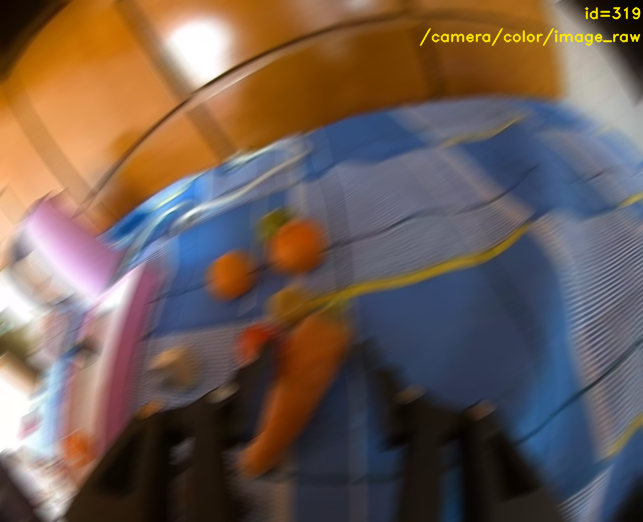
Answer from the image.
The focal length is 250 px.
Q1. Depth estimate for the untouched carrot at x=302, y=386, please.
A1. 10.4 cm

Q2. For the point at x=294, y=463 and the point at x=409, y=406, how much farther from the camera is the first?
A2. 3.2 cm

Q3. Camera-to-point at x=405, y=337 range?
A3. 12.4 cm

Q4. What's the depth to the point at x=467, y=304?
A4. 11.7 cm

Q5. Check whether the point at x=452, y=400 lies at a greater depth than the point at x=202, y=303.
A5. no

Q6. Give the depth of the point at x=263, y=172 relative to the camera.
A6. 30.3 cm

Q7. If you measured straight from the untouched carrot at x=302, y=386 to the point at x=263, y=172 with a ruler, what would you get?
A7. 28.4 cm

